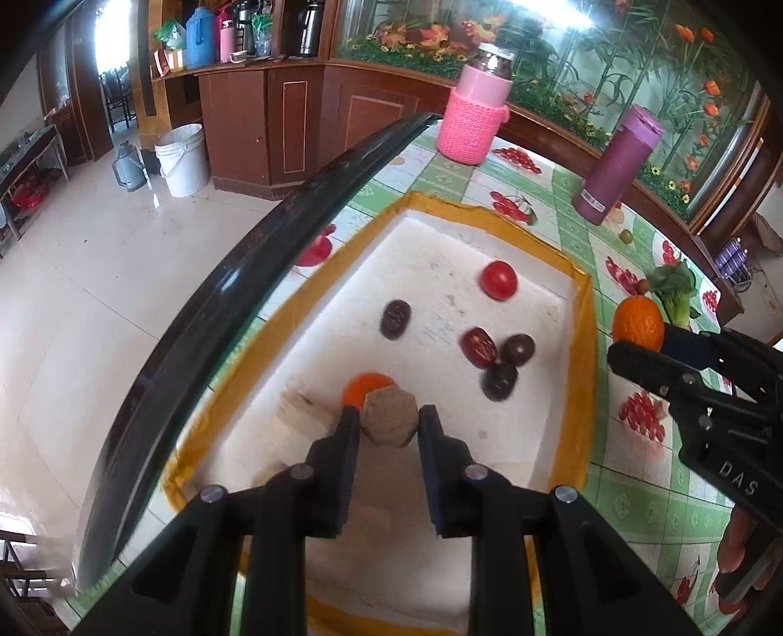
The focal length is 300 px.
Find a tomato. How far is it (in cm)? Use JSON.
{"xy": [498, 277], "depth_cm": 22.2}
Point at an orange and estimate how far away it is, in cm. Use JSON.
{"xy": [360, 383], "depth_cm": 16.0}
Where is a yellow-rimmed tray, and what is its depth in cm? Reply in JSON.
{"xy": [387, 575], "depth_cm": 12.8}
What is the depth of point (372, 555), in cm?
13.3
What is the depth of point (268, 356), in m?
0.16
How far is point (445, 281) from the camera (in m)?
0.24
